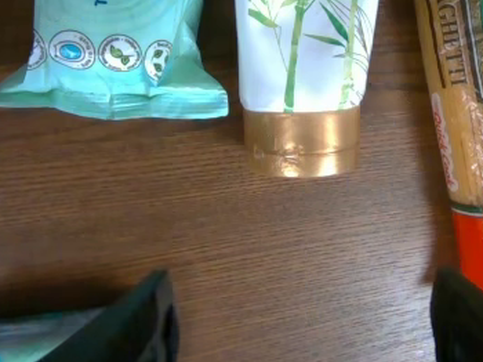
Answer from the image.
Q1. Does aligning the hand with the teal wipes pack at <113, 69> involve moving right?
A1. no

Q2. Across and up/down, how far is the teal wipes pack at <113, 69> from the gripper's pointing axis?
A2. left by 6.6 cm, up by 2.4 cm

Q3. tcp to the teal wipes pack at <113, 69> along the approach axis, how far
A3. 7.8 cm

